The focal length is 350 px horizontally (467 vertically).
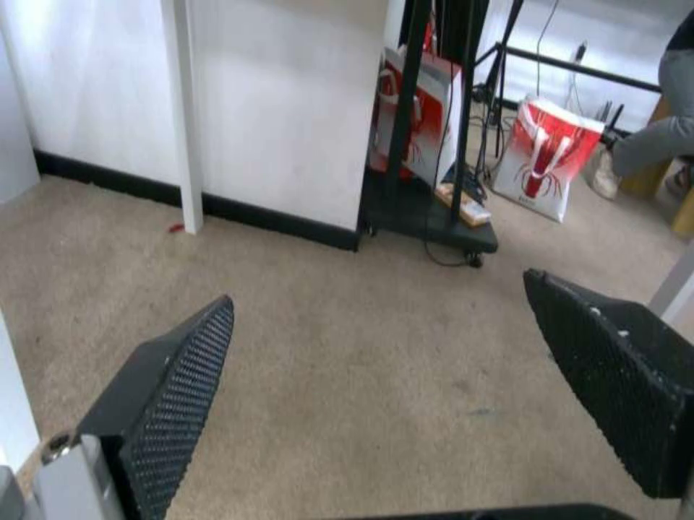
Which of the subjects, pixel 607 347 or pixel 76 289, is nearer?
pixel 607 347

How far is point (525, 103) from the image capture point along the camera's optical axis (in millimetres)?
1353

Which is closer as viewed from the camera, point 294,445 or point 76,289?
point 294,445

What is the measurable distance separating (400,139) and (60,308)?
2.688 ft

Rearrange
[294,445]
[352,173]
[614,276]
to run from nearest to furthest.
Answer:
[294,445] < [352,173] < [614,276]

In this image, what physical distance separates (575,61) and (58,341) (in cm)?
314.1

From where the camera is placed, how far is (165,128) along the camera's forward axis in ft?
2.907

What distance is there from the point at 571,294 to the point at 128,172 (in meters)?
1.096

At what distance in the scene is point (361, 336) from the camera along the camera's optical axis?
0.765 meters

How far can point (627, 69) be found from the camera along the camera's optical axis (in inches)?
99.67

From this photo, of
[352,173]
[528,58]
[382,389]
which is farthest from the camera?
[528,58]

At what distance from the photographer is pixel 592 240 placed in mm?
1358

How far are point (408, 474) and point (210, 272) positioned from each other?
54.1 centimetres

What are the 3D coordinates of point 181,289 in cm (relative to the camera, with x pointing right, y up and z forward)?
(-36.4, -3.6, 76.0)

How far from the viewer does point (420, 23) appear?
0.841m

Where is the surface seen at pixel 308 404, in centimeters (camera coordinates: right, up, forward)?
(-7.2, -18.3, 62.5)

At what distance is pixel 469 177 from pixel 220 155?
868mm

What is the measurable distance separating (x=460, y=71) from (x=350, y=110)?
1.301 ft

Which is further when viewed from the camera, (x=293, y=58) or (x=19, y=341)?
(x=293, y=58)

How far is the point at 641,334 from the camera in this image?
78 mm

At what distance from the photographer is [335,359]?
709 mm

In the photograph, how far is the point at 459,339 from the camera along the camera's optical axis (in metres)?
0.818

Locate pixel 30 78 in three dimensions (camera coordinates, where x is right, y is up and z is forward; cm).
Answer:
(-79.1, 35.4, 85.6)
